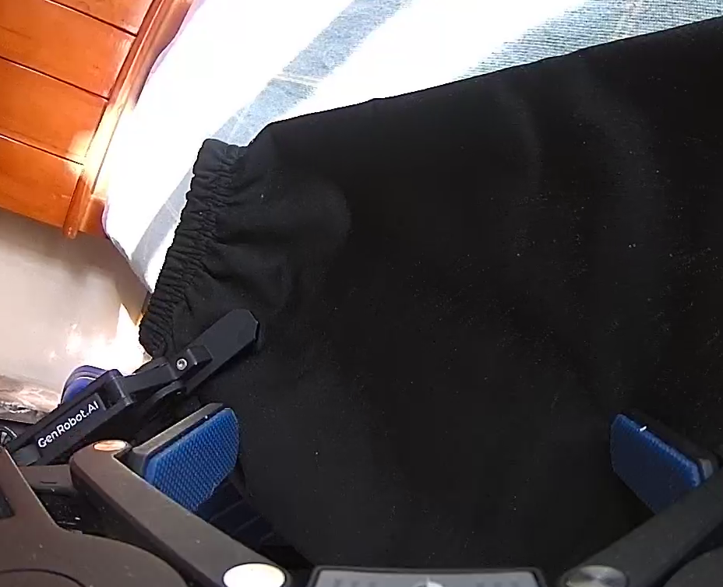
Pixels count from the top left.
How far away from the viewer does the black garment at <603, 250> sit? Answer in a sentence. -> It's about 161 millimetres away.
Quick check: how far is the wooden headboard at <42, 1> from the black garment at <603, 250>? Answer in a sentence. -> The distance is about 1074 millimetres.
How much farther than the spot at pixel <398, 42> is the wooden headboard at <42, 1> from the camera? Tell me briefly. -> By about 530 millimetres.
